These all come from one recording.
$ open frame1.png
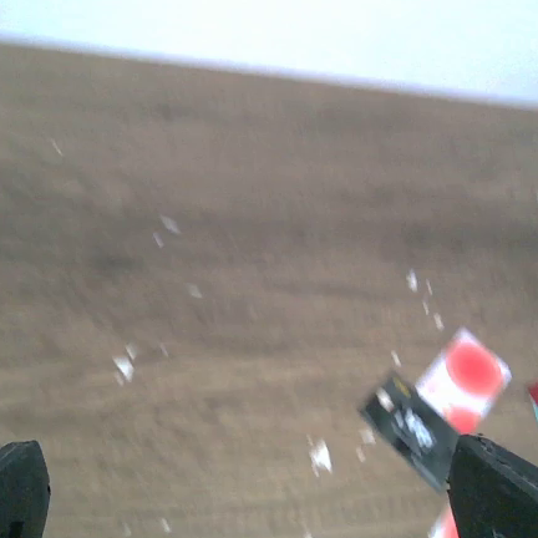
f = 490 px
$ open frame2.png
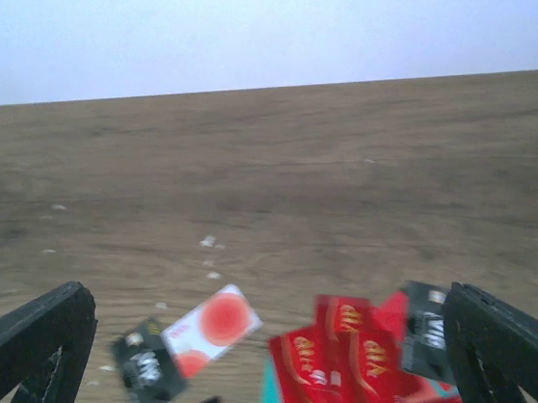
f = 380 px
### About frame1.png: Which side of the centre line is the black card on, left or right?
right

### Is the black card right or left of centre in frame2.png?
right

